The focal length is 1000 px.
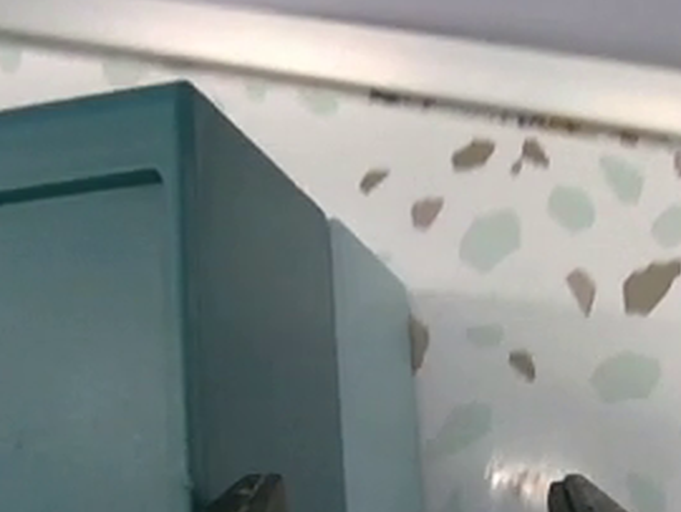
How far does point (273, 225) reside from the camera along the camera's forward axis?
0.202 metres

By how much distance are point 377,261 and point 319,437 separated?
92 mm

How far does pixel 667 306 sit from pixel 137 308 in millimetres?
178

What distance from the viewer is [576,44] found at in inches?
12.86

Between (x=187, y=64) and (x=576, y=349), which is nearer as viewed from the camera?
(x=576, y=349)

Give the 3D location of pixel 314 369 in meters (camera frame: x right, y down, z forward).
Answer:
(-0.006, 0.025, 0.217)

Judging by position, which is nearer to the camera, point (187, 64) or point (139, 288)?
point (139, 288)

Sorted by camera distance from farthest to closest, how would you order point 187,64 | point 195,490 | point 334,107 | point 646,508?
point 187,64
point 334,107
point 646,508
point 195,490

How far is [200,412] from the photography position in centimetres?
15.5

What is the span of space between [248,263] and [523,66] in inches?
6.84

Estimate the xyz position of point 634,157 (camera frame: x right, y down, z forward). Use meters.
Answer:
(0.088, -0.029, 0.297)

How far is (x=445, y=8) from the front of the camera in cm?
33.4

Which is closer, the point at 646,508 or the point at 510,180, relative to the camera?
the point at 646,508

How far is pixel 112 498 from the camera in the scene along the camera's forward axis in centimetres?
15.3

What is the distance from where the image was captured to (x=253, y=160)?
19.3 centimetres

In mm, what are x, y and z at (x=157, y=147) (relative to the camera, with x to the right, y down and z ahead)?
(-29, -17, 163)

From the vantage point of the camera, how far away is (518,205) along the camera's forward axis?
0.303 meters

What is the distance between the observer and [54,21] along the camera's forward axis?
37.5cm

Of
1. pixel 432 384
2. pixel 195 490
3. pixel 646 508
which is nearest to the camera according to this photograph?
pixel 195 490

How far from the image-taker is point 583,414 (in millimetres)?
283

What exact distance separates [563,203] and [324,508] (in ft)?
0.434

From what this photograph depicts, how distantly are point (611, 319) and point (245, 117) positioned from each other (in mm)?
136
